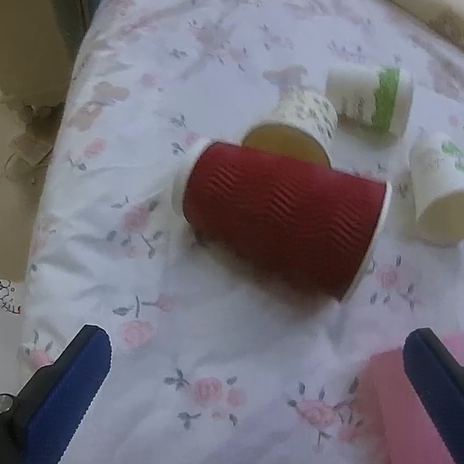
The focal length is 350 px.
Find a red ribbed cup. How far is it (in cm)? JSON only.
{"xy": [282, 219], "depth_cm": 19.7}
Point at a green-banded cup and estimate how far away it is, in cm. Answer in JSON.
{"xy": [369, 99], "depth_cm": 29.0}
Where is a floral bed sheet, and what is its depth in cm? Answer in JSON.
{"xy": [232, 23], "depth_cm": 38.5}
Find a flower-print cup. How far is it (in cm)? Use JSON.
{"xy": [299, 121], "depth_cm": 23.2}
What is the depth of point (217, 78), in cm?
32.9
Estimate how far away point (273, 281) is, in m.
0.242
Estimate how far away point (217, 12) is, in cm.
39.6
